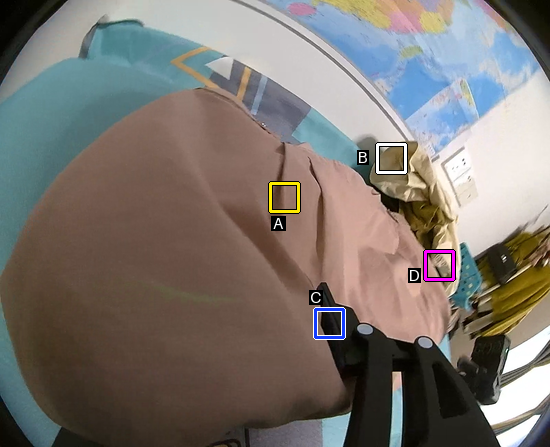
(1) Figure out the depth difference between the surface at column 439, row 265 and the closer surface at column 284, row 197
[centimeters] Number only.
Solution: 23.1
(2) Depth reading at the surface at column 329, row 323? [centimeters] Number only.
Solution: 8.3
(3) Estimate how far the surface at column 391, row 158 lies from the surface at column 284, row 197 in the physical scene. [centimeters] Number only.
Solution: 31.1
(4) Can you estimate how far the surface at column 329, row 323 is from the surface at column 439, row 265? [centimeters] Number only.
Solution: 44.0
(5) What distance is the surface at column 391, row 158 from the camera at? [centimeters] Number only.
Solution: 32.8
